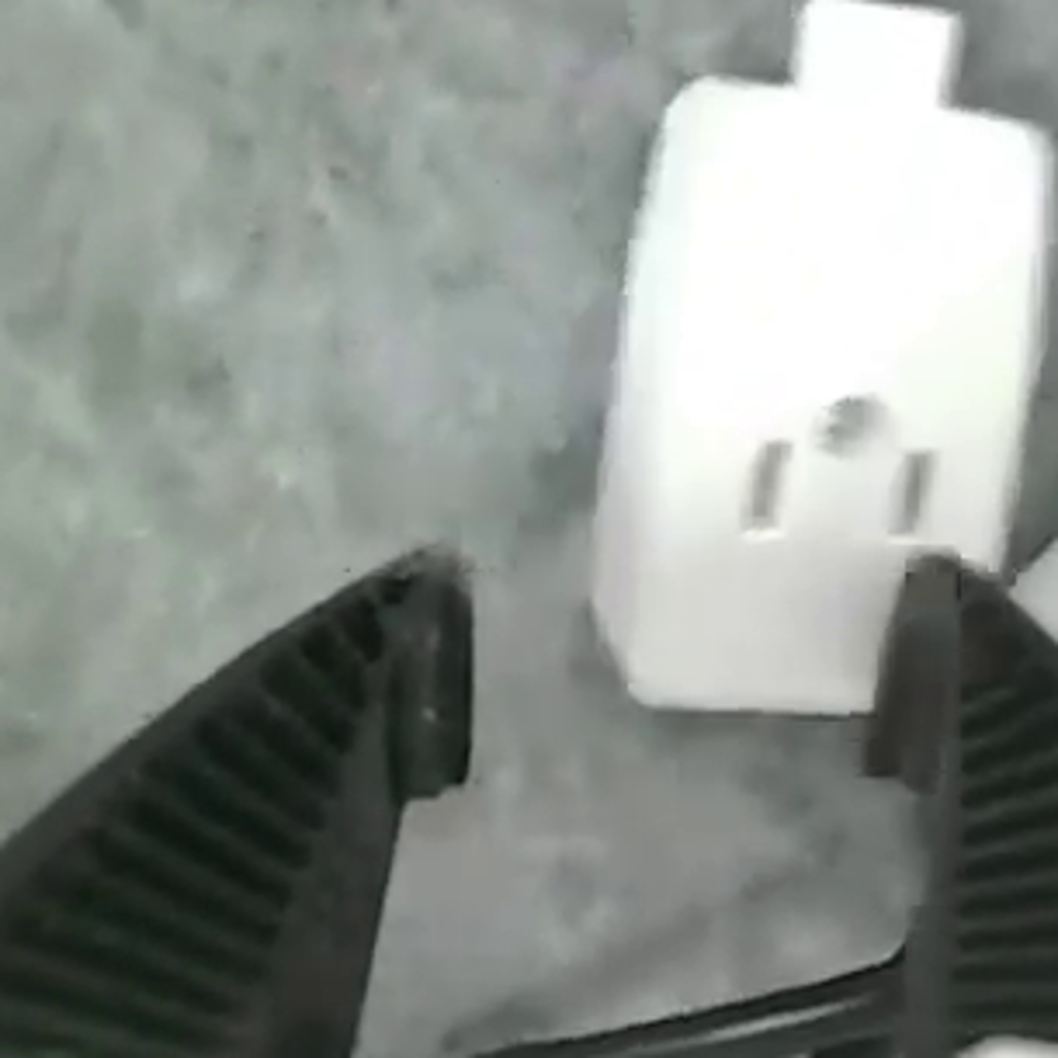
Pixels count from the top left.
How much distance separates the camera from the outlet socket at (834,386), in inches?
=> ~4.9 in
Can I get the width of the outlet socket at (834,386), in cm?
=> ~3.4 cm
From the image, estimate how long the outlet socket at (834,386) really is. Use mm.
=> ~58 mm
